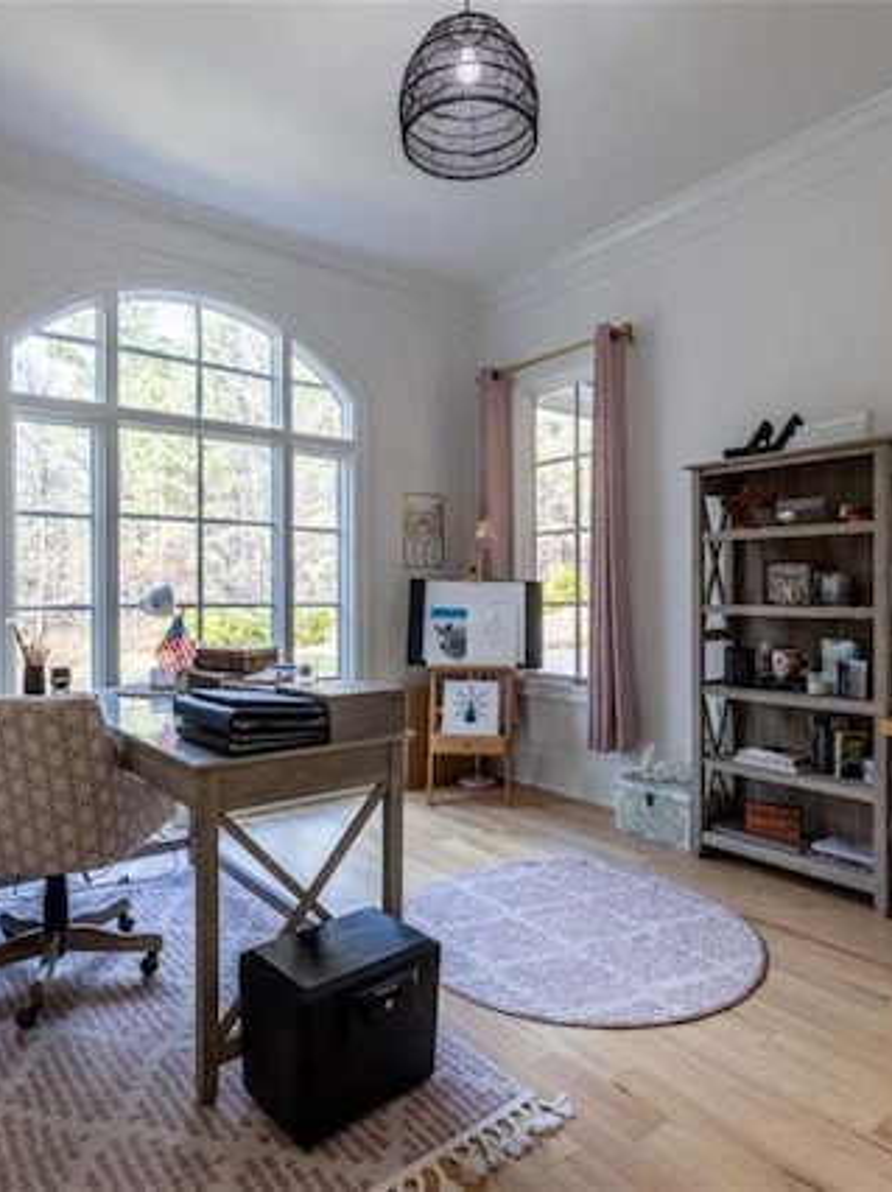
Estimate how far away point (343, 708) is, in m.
2.047
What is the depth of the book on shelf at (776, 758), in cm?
323.3
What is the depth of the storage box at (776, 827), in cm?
327.6
